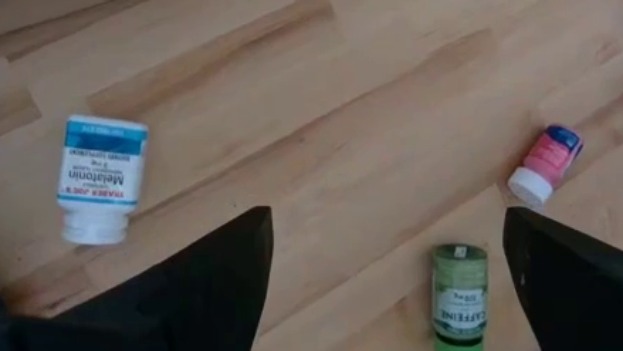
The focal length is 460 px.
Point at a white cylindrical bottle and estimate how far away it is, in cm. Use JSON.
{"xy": [104, 142], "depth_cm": 30.0}
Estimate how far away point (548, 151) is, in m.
0.43
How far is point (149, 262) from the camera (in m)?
0.35
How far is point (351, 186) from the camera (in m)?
0.40
